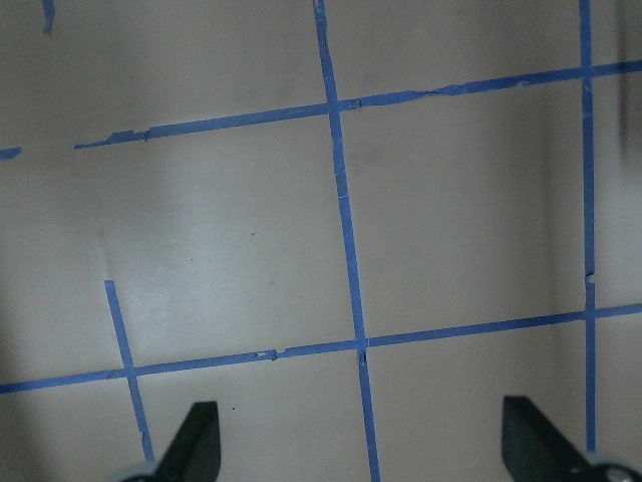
Input: Estimate how far from the lens the spot at (103, 228) is.
Output: About 46.3 centimeters.
Input: Estimate how far from the lens the spot at (185, 182) is.
Output: About 45.4 centimeters.
Input: Estimate how far from the lens the spot at (240, 48) is.
Output: About 42.9 centimeters.
Input: Estimate how far from the lens the spot at (235, 160) is.
Output: About 45.0 centimeters.
Input: Estimate how far from the lens the spot at (308, 321) is.
Output: About 48.3 centimeters.
Input: Estimate how far from the lens the spot at (55, 368) is.
Output: About 49.4 centimeters.
Input: What is the direct line distance between the spot at (55, 368) and the spot at (185, 182)?
Output: About 24.6 centimeters.
Input: What distance is the spot at (106, 66) from the camera at?
Output: About 43.2 centimeters.
